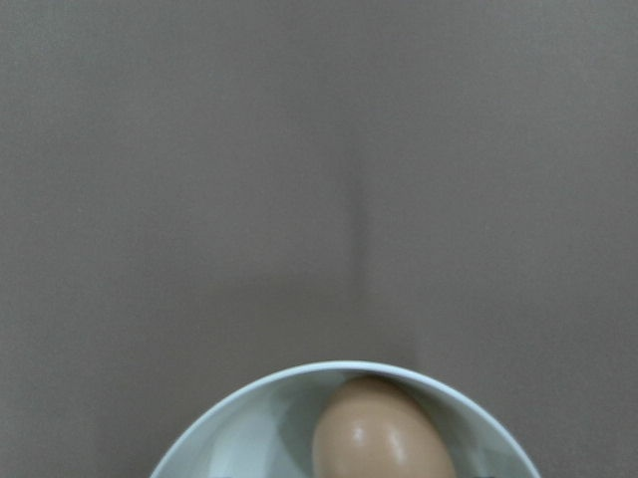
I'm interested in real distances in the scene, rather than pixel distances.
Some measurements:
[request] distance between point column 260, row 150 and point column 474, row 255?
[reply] 8.9 cm
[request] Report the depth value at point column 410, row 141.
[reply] 17.6 cm
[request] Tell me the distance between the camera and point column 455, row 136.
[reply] 17.7 cm
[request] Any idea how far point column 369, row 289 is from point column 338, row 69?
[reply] 8.5 cm
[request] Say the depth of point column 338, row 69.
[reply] 17.8 cm
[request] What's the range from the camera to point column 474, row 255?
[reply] 17.3 cm
